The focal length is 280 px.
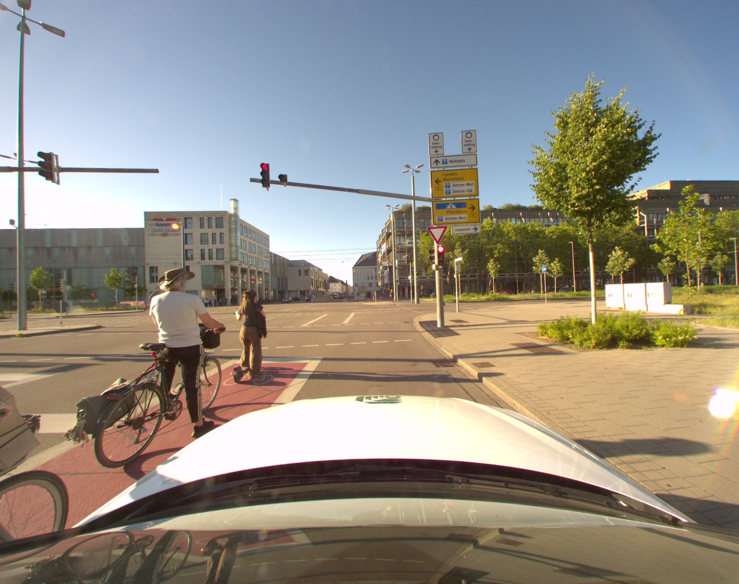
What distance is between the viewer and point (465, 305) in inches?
981

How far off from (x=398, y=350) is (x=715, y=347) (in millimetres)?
6395

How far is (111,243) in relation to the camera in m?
59.8

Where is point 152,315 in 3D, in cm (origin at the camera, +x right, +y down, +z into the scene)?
(-234, 26, 292)

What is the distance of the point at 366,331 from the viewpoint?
10.5m

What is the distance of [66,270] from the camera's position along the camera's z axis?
194 feet

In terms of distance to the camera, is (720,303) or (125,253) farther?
(125,253)

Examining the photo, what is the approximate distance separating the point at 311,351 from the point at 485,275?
68.2 meters

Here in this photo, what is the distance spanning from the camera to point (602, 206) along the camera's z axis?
7172 millimetres

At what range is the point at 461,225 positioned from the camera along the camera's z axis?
37.2 feet

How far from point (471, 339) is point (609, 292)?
44.7 feet

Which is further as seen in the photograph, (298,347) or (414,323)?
(414,323)

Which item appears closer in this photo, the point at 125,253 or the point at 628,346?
the point at 628,346

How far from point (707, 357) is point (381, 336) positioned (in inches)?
283

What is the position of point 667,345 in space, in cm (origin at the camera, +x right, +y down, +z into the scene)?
(624, 115, 590)

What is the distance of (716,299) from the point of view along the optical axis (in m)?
16.1

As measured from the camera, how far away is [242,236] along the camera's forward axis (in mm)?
69410

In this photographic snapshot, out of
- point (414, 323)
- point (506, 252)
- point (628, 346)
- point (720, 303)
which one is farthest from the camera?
point (506, 252)

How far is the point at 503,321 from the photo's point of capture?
39.2 ft

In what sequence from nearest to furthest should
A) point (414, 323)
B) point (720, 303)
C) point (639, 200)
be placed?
point (639, 200)
point (414, 323)
point (720, 303)

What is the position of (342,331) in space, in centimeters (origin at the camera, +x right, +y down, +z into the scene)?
(-122, 155, 1057)

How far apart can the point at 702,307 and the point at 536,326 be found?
11.5m

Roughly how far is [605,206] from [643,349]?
11.9ft
